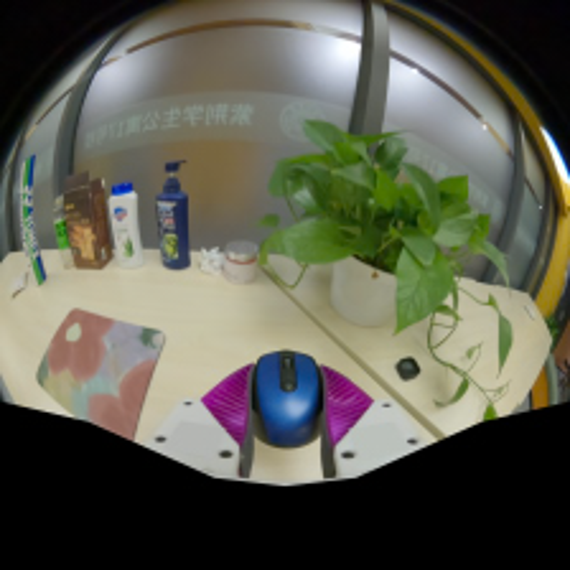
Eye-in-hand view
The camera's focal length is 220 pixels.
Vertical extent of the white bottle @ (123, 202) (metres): 0.190
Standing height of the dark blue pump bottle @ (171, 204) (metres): 0.190
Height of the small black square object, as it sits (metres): 0.021
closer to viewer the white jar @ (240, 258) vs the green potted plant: green potted plant
